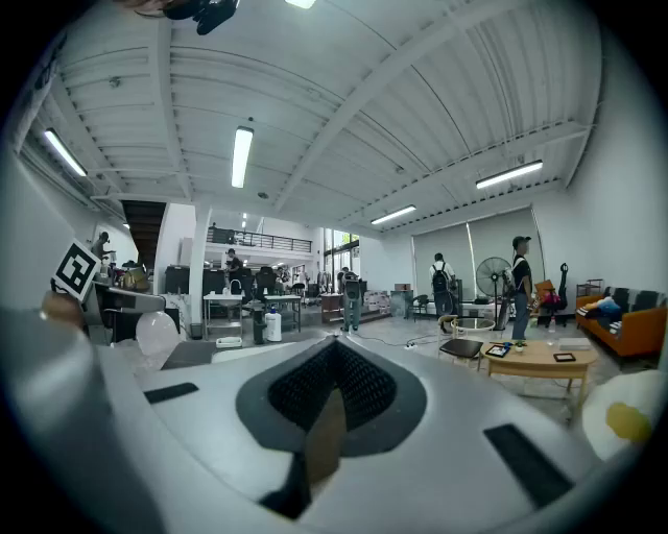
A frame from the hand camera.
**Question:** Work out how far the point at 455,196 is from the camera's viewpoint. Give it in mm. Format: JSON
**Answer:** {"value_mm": 3129}

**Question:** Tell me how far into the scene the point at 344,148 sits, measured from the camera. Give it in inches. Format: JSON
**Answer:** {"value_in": 81.2}

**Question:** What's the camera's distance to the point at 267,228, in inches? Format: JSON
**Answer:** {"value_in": 237.8}

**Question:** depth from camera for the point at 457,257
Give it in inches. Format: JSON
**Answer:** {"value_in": 154.4}

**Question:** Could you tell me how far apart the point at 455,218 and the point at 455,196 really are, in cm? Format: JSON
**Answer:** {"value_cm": 92.7}

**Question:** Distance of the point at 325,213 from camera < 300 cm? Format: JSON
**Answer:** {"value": false}

